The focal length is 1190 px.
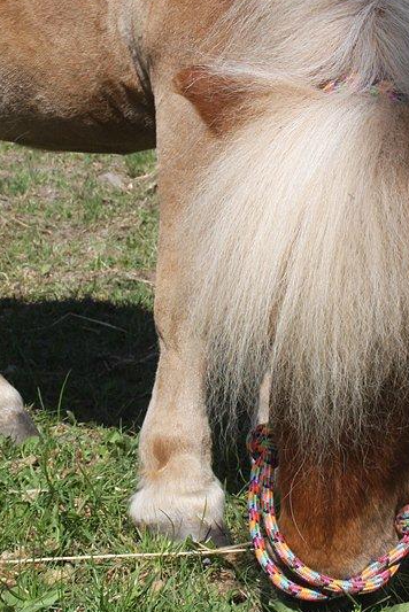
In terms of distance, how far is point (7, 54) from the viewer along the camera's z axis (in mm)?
2825

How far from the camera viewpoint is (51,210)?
533 cm

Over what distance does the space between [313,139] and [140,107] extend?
106 centimetres

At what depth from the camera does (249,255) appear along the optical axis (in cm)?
181

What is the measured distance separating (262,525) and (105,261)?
283 centimetres

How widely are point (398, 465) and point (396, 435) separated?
0.06 m

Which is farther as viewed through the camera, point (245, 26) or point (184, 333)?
point (184, 333)

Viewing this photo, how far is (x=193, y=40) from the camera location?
245 centimetres

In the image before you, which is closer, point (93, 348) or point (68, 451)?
point (68, 451)

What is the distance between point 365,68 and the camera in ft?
6.25

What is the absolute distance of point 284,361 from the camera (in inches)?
72.9

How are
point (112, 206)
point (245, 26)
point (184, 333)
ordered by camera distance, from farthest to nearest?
point (112, 206), point (184, 333), point (245, 26)

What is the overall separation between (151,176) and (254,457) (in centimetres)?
377

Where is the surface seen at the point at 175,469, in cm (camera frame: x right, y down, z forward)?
(-6, 36, 267)

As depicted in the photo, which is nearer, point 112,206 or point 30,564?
point 30,564

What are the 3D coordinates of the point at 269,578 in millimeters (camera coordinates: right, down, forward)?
(121, 499, 2234)

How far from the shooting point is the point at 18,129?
3031 mm

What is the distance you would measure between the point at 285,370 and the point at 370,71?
0.50 m

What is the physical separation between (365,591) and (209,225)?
0.67m

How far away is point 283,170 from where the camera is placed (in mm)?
1806

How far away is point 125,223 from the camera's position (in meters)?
5.21

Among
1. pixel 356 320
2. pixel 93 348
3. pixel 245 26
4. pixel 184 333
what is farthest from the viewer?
pixel 93 348

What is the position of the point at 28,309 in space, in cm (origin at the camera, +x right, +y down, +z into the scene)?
(-65, 1, 440)
